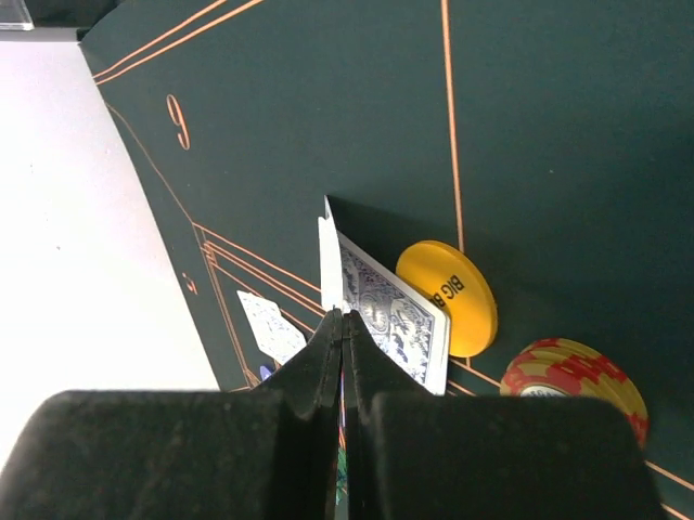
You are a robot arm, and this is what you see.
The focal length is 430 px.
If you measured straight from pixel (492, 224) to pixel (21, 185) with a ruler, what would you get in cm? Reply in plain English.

~61.6 centimeters

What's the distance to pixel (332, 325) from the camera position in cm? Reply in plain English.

Roughly 12.7 centimeters from the viewpoint.

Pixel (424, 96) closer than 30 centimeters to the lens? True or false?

true

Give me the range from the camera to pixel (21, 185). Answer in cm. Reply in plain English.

It's about 53.2 centimeters away.

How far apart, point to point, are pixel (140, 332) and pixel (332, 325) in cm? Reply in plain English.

Just about 64.1 centimeters.

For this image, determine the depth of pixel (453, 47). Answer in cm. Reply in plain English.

The camera is 11.8 centimeters from pixel (453, 47).

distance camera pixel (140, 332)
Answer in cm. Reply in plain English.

I'd say 67.2 centimeters.

